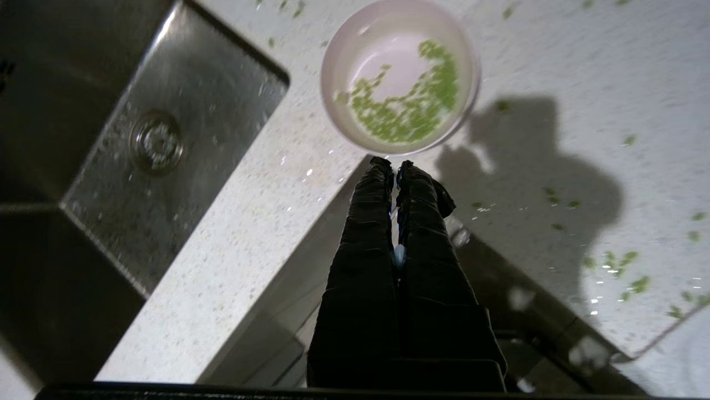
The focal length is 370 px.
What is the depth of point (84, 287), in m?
0.624
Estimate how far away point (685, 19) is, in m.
0.265
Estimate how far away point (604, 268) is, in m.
0.284
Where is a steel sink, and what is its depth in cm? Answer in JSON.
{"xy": [138, 145], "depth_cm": 63.6}
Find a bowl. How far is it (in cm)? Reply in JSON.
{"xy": [399, 74], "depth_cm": 31.4}
